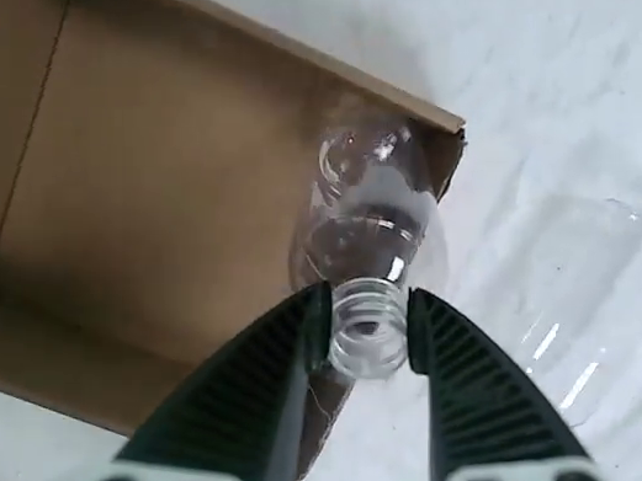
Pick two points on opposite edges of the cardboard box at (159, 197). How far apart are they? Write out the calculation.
Actual size ≈ 15.2 cm
Edges: (65, 412), (239, 15)
Apparent size = √((239 − 65)² + (412 − 15)²) = 433 px
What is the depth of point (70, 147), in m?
0.228
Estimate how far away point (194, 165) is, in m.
0.229
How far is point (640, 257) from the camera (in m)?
0.240
